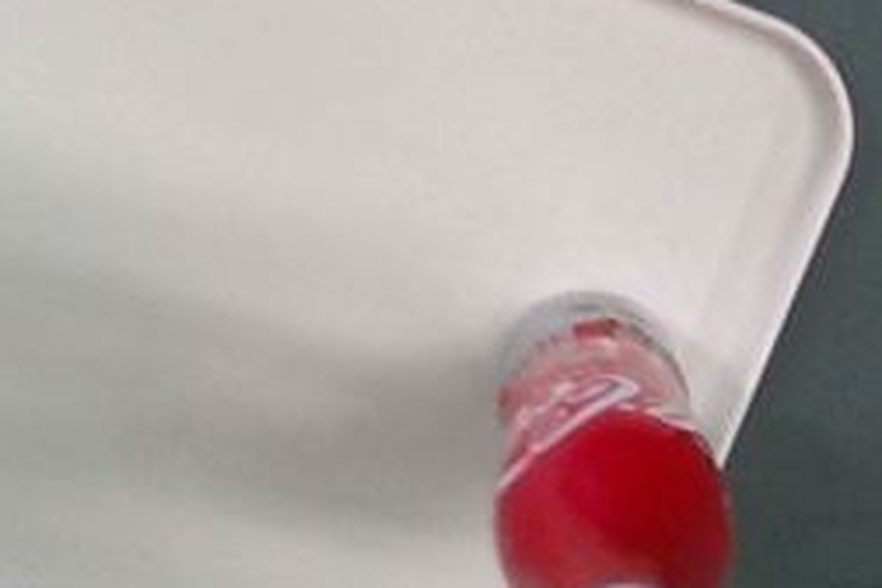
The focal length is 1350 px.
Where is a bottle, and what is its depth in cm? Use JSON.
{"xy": [614, 533], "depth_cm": 25.6}
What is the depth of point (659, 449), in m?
0.279
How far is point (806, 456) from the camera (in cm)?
39.2
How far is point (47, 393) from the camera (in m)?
0.383
